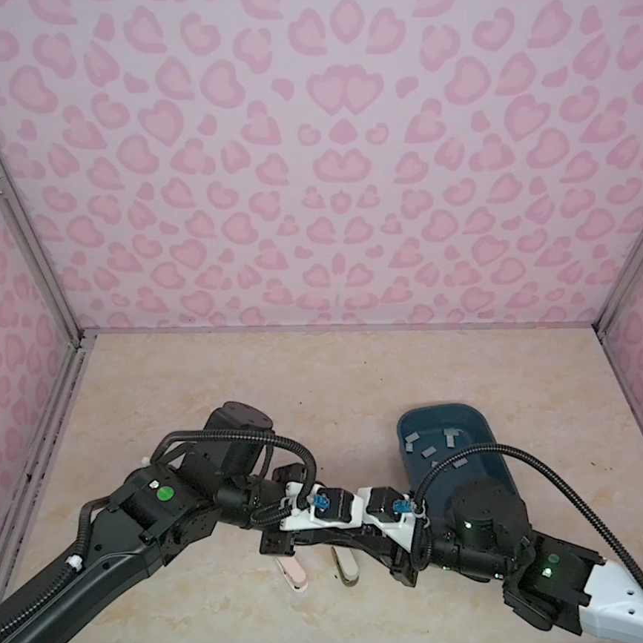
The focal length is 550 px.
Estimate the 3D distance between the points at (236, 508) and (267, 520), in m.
0.039
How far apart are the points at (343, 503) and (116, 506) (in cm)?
21.3
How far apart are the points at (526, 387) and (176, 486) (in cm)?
83.6
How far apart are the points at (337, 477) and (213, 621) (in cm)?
31.3
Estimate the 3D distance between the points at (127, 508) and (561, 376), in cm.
94.3
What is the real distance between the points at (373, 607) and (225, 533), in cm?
26.8
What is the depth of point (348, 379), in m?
1.145
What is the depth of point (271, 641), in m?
0.828
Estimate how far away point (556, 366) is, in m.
1.177
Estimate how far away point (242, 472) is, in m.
0.573
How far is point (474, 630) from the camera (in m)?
0.832
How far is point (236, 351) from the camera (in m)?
1.202
